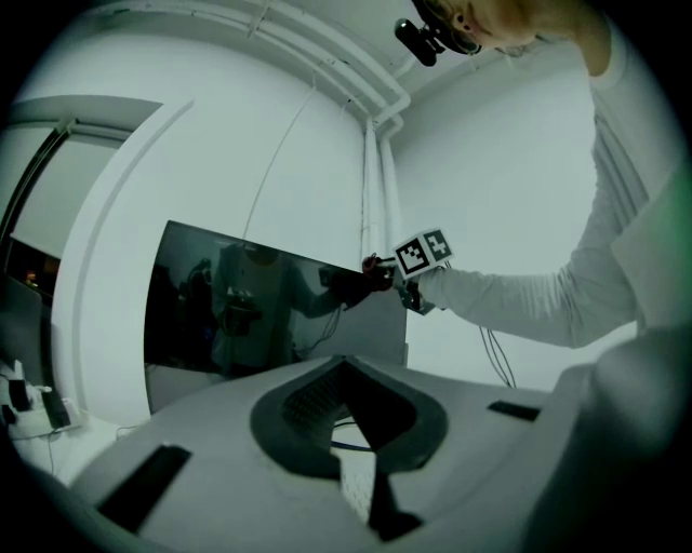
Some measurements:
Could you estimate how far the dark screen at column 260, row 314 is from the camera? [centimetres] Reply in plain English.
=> Seen from the camera, the dark screen at column 260, row 314 lies at a depth of 25.5 centimetres.
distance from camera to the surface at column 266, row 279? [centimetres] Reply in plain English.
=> From the lens, the surface at column 266, row 279 is about 26.8 centimetres away.
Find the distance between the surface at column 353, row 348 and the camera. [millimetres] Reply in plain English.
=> The camera sees the surface at column 353, row 348 at a depth of 357 millimetres.
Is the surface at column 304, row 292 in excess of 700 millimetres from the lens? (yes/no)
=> No
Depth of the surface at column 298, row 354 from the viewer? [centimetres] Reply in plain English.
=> The surface at column 298, row 354 is at a depth of 28.5 centimetres.
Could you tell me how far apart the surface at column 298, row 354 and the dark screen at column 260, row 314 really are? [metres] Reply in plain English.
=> As the crow flies, the surface at column 298, row 354 to the dark screen at column 260, row 314 is 0.105 metres.
